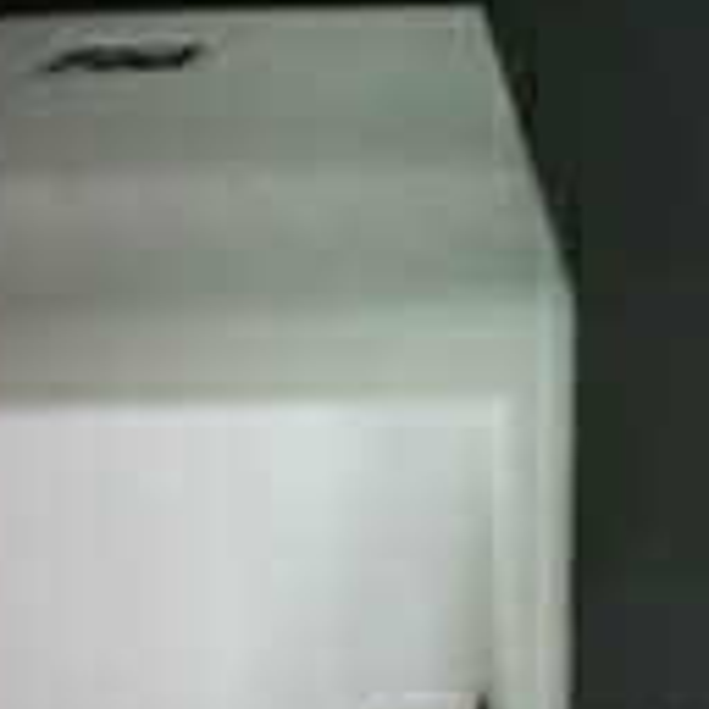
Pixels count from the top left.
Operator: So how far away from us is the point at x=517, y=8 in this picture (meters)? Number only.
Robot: 0.180
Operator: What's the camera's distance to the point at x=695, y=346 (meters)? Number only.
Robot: 0.188
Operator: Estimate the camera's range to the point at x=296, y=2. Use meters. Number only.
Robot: 0.184
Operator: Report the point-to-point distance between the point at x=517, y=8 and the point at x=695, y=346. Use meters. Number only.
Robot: 0.058
